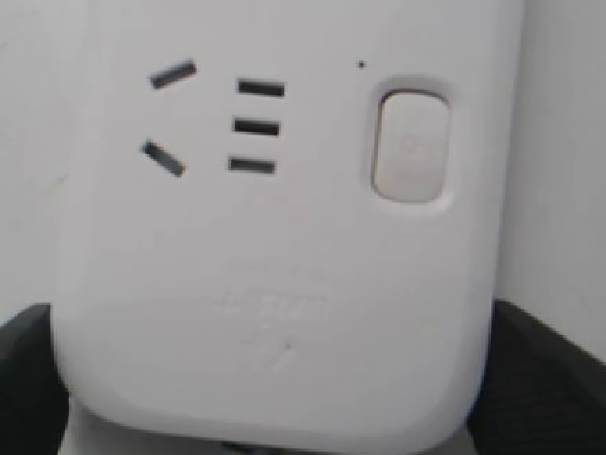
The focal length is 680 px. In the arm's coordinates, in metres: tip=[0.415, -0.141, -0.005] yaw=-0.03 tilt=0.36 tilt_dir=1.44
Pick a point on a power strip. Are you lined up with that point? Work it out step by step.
Power strip: at (282, 221)
Where the gripper would land: (272, 379)
Error right in the picture ≈ 0.000 m
Error up in the picture ≈ 0.028 m
Picture right, in the arm's axes = (cos(yaw), sin(yaw)) = (cos(-0.03), sin(-0.03)) = (1.000, -0.030)
Picture up, in the arm's axes = (-sin(yaw), cos(yaw)) = (0.030, 1.000)
Move = error right × picture right + error up × picture up = 0.000 × (1.000, -0.030) + 0.028 × (0.030, 1.000) = (0.001, 0.028) m
New position = tip + move = (0.415, -0.141) + (0.001, 0.028) = (0.416, -0.113) m
Length of the move = √(0.001² + 0.028²) = 0.028 m
Lined up (within 0.02 m)? 0.028 ≥ 0.02, so no
